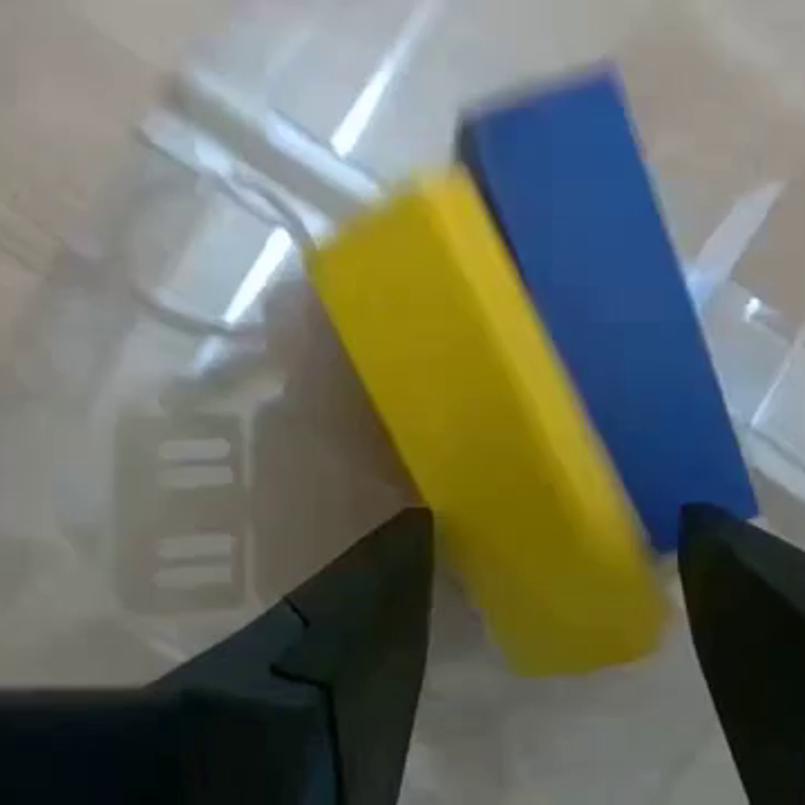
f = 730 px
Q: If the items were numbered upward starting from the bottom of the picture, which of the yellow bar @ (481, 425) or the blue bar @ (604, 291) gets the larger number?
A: The blue bar
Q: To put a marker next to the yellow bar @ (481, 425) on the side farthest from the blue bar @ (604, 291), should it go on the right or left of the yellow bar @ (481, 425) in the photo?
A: Left
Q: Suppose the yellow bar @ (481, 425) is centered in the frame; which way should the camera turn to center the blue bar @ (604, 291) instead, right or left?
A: Right
